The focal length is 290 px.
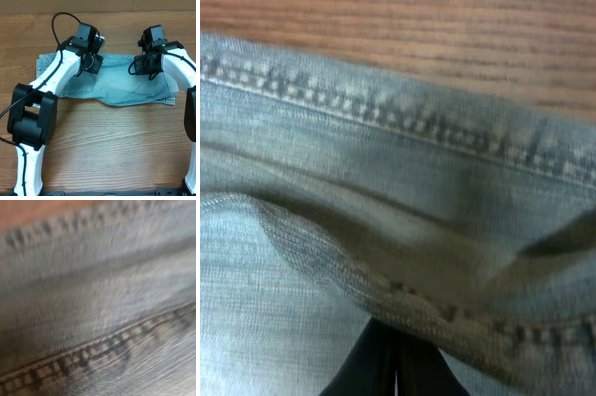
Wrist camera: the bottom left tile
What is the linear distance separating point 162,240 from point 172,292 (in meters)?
0.026

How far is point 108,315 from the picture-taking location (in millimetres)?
143

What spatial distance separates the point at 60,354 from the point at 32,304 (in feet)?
0.087

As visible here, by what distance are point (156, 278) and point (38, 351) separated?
0.220ft

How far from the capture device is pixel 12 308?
0.433 feet

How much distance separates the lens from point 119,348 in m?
0.143

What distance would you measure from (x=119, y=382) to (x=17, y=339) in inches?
2.09

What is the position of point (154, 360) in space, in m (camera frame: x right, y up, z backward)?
(0.027, -0.031, -0.147)

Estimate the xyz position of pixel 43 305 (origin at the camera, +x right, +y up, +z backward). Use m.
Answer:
(-0.026, -0.003, -0.136)

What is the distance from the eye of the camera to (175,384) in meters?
0.149

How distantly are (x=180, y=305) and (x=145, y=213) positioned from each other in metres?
0.048

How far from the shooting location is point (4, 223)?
5.30 inches

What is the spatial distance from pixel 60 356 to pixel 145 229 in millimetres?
74

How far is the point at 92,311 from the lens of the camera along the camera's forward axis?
0.464ft

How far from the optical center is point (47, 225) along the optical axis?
13.9cm

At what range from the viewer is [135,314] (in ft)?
0.481

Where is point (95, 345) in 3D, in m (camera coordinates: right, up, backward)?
(-0.002, -0.023, -0.140)

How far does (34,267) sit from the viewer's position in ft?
0.448
